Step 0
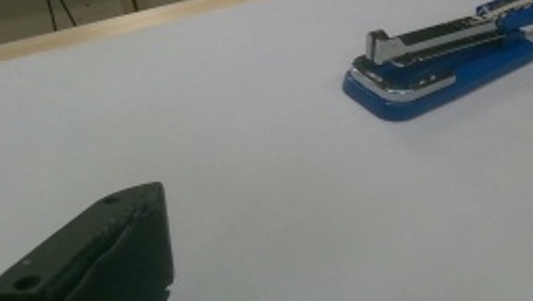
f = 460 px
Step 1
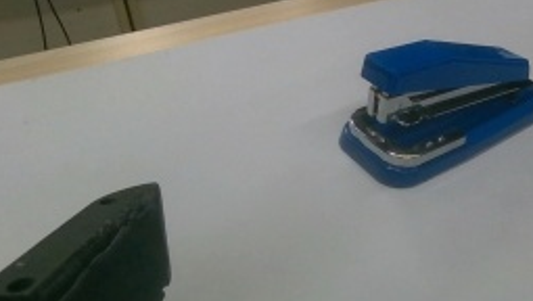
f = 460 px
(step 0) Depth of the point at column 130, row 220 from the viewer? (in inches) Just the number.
3.2
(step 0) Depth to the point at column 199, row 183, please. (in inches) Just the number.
9.2
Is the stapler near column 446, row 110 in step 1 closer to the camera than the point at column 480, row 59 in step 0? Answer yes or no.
Yes
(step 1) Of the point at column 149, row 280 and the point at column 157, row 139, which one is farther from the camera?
point at column 157, row 139
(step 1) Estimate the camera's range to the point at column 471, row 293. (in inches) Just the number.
6.8
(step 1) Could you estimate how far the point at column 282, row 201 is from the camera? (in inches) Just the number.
8.9
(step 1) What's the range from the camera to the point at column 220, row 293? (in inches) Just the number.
7.3
